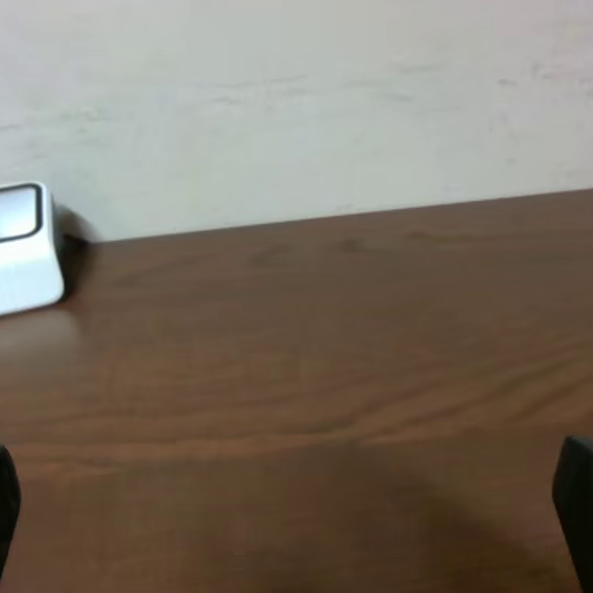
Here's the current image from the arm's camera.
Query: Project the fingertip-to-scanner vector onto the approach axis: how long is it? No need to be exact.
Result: Around 14 inches forward.
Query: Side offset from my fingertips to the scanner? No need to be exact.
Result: My estimate is 9 inches left.
